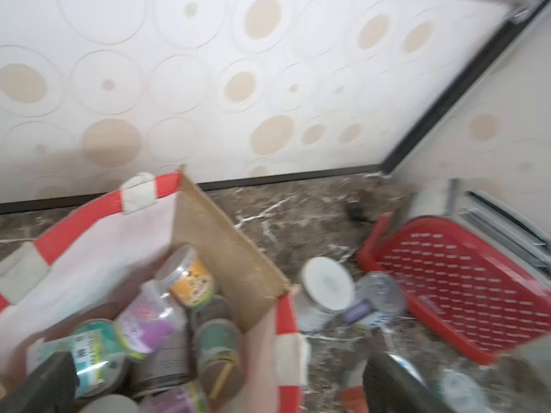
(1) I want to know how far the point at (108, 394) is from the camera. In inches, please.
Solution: Maybe 11.8 inches.
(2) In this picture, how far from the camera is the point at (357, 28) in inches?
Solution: Roughly 21.3 inches.
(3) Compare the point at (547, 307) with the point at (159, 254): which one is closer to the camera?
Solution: The point at (159, 254) is in front.
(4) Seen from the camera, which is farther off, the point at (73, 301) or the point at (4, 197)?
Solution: It's the point at (4, 197).
